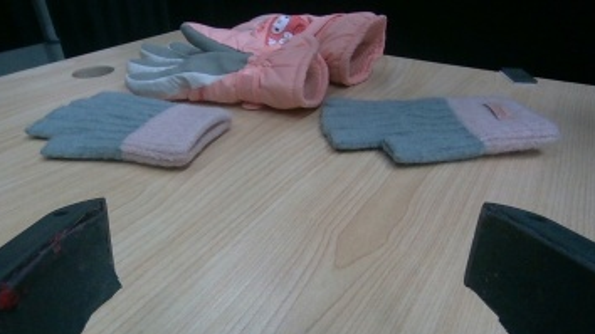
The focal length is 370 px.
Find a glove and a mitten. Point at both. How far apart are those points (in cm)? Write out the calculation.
Glove: at (427, 130), depth ≈ 26.8 cm
Mitten: at (118, 126), depth ≈ 28.0 cm
Difference in the image plane ≈ 23.3 cm
Depth difference = 28.0 − 26.8 = 1.2 cm
Distance = √(difference in the image plane² + depth difference²) = √(23.3² + 1.2²) = 23.3 cm
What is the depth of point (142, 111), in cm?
30.2
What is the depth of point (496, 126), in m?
0.26
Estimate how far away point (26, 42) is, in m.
1.44
